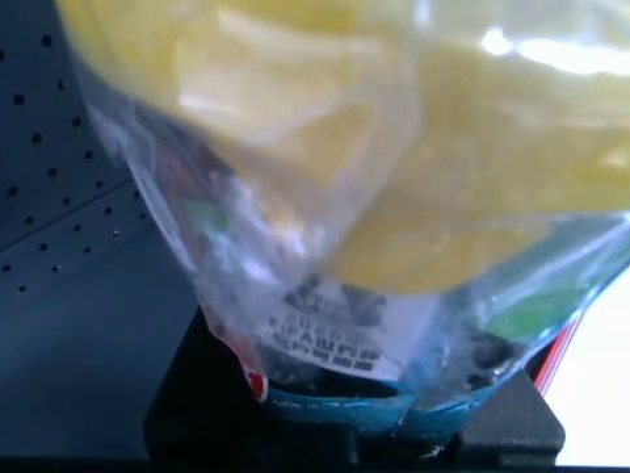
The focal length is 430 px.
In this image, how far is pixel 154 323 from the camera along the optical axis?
29.8 cm

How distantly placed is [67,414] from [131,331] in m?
0.063

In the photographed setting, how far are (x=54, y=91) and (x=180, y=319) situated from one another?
16.6cm

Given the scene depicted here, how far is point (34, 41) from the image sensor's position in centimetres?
21.0

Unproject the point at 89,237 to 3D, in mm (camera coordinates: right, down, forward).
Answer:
(-162, 0, 300)

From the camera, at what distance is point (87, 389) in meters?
0.263

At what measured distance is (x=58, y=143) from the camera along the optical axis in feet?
0.810

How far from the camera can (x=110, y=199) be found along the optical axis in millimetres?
299

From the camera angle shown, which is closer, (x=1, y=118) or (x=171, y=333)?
(x=1, y=118)

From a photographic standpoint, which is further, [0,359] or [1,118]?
[0,359]

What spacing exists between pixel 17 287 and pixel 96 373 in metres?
0.079

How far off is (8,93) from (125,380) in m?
0.180

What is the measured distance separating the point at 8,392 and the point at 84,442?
0.202 ft

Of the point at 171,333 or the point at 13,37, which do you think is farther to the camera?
the point at 171,333

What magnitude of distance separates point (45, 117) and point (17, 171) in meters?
0.035

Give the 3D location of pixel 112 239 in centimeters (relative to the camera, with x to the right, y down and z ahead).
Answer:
(-15.4, 0.3, 31.8)

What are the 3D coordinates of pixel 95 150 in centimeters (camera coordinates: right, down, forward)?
(-14.2, -5.6, 27.0)

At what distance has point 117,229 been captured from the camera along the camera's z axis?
1.045ft

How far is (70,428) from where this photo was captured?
246 mm

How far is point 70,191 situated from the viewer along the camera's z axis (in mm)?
270

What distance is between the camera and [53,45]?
0.218 m
